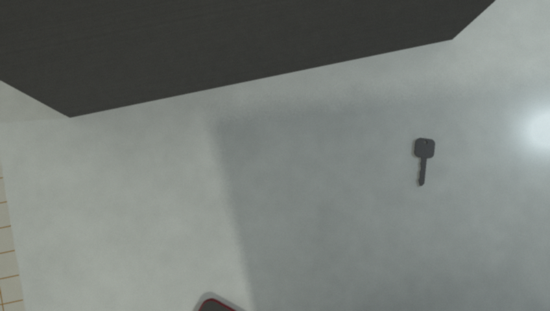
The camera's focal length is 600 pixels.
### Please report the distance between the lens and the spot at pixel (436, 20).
54.0 centimetres

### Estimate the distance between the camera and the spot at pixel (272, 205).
60.5 centimetres

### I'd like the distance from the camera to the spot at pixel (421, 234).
60.7 centimetres

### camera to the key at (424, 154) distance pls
61.2 centimetres

